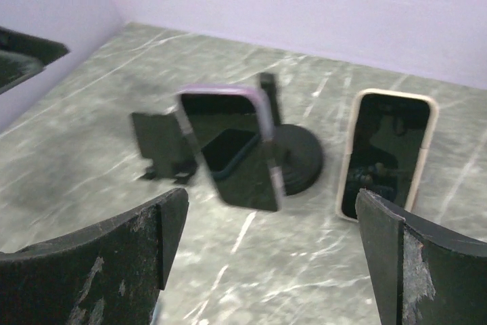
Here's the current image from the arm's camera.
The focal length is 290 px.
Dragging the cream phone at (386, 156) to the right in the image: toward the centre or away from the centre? away from the centre
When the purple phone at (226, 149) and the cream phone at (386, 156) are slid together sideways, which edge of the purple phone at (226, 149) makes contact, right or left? right
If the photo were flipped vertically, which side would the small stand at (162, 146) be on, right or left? left
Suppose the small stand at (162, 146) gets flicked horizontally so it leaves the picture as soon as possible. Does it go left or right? left
